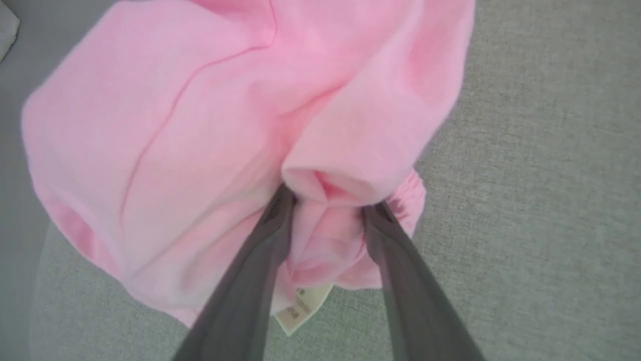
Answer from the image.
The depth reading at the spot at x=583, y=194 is 104mm.
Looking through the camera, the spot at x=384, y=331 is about 111mm away.
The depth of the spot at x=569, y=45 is 115mm.
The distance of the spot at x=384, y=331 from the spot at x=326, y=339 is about 28mm.
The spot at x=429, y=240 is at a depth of 113mm.
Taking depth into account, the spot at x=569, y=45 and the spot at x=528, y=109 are 42mm apart.
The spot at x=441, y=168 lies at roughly 117mm from the camera.
